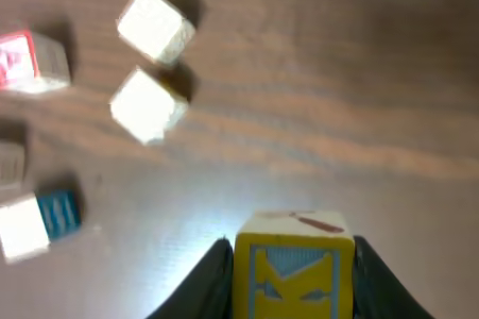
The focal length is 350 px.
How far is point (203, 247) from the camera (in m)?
0.24
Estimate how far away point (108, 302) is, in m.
0.24
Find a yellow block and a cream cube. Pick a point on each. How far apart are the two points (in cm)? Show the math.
Yellow block: at (294, 247), depth ≈ 8.0 cm
Cream cube: at (155, 29), depth ≈ 20.5 cm
Difference in the image plane ≈ 12.1 cm
Depth difference = 20.5 - 8.0 = 12.5 cm
Distance = sqrt(difference in the image plane^2 + depth difference^2) = sqrt(12.1^2 + 12.5^2) = 17.4 cm
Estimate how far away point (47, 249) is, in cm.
24.5
